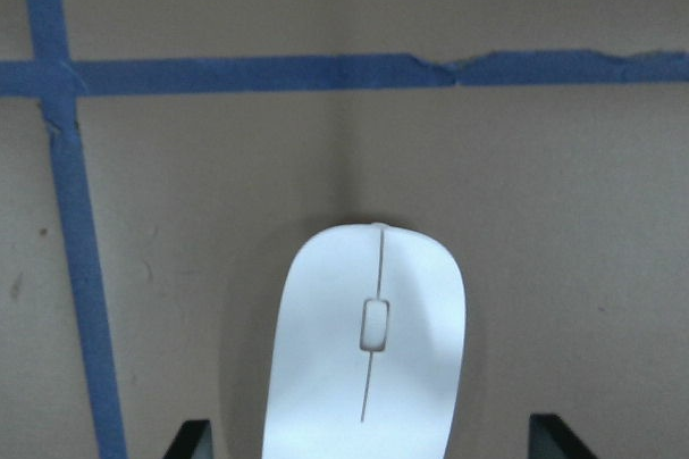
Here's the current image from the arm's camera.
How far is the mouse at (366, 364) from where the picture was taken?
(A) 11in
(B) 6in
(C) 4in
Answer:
(B) 6in
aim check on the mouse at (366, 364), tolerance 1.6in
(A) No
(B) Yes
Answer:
(B) Yes
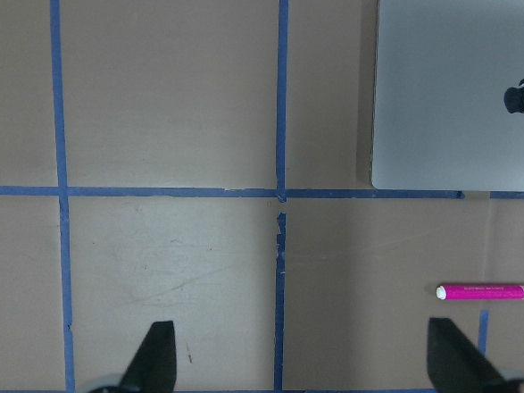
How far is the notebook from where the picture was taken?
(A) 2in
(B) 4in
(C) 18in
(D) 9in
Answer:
(C) 18in
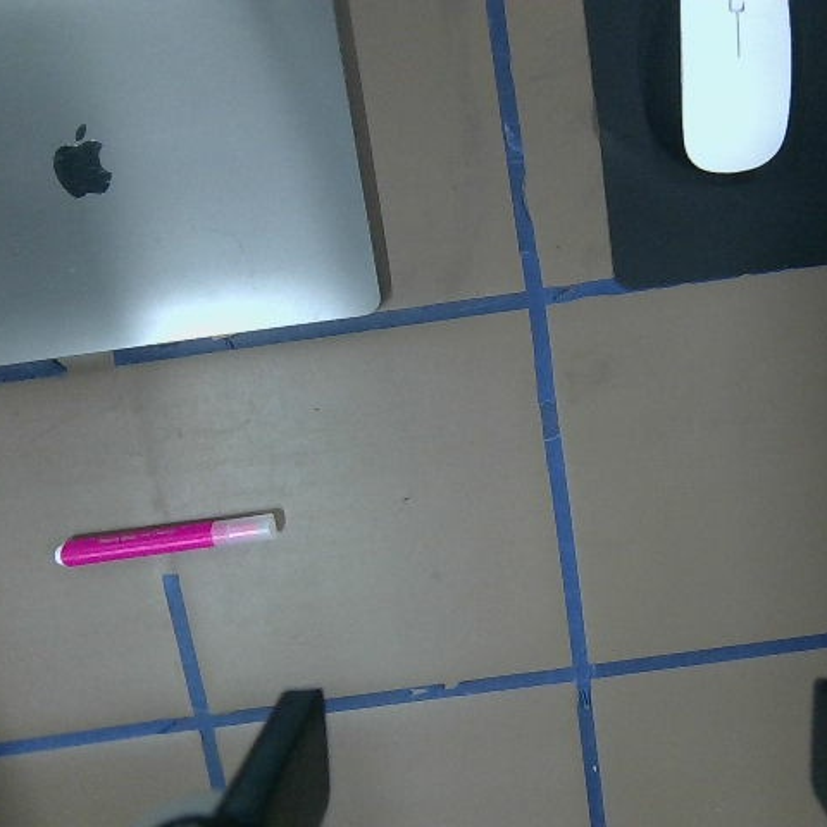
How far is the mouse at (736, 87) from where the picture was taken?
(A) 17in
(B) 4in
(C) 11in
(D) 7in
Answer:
(A) 17in
